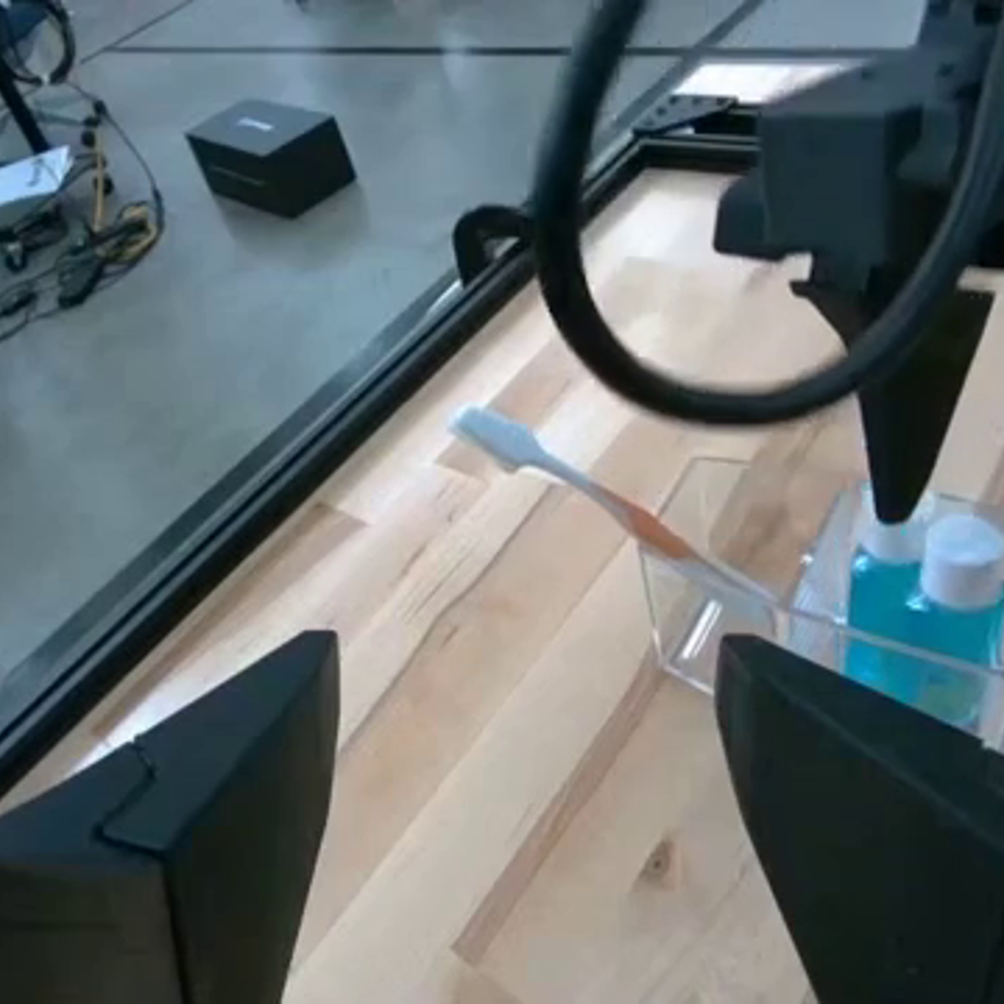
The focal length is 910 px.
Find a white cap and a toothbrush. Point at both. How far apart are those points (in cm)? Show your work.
White cap: pixel (969, 545), depth ≈ 28.1 cm
Toothbrush: pixel (483, 428), depth ≈ 29.4 cm
Offset across the image ≈ 15.6 cm
Depth offset = 29.4 - 28.1 = 1.3 cm
Distance = √(offset across the image² + depth offset²) = √(15.6² + 1.3²) = 15.7 cm
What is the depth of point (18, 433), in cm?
238.1
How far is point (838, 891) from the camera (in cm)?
8.0
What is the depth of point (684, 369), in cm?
52.5
